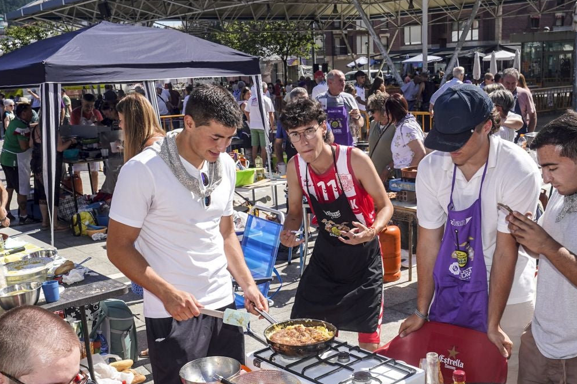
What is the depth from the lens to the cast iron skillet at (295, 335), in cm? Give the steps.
Edges: (263, 333), (336, 333)
True size across the line of sight ~ 30.8 cm
Size in pixels = 336 - 263 = 73 px
Focal length ~ 620 px
Depth = focal length * true size / size in pixels = 620 * 30.8 / 73 = 261.6 cm
